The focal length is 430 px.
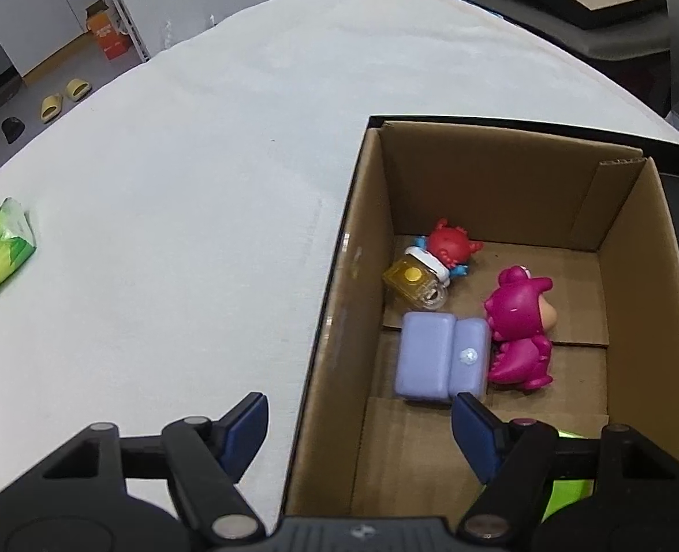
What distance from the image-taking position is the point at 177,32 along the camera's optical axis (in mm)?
1169

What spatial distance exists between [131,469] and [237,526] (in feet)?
0.135

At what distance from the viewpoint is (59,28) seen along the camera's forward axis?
5.618 feet

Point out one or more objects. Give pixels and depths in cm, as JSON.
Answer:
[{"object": "green packet", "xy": [0, 252], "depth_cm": 34.7}, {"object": "purple toy sofa", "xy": [433, 358], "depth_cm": 19.0}, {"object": "cardboard box", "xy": [649, 283], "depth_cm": 15.8}]

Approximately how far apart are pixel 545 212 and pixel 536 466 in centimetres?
18.2

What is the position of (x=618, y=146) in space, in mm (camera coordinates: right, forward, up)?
(135, 170, 65)

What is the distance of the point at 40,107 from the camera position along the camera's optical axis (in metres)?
1.565

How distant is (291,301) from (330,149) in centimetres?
13.8

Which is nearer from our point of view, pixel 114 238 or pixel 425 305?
pixel 425 305

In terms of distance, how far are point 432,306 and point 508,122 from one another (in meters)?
0.151

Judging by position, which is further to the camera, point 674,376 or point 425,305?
point 425,305

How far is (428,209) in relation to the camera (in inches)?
9.53

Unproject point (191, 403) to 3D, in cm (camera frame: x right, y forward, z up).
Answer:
(-9.3, 24.8, -7.8)

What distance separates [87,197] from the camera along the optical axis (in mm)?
385

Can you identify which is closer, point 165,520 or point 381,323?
point 165,520

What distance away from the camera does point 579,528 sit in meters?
0.050

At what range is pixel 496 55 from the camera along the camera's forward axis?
371 mm

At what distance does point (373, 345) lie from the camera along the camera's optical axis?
224mm
